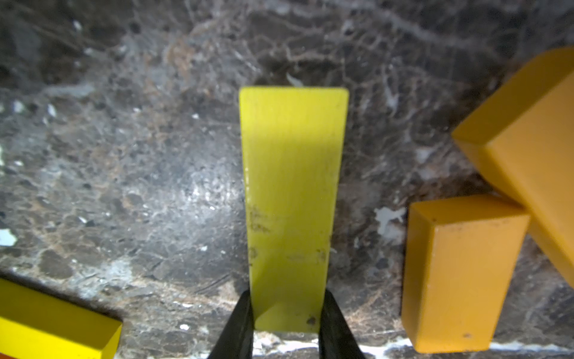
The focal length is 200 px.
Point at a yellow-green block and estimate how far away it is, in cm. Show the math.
Location: (291, 187)
Endpoints: (245, 209), (334, 210)
Span in the image = √((334 − 245)² + (210 − 209)²) = 89 px
True span ≈ 2.8 cm
Depth = focal length × true span / span in the image = 200 × 2.8 / 89 = 6.3 cm
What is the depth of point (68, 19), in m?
0.060
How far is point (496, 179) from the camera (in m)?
0.062
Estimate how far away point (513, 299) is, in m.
0.091
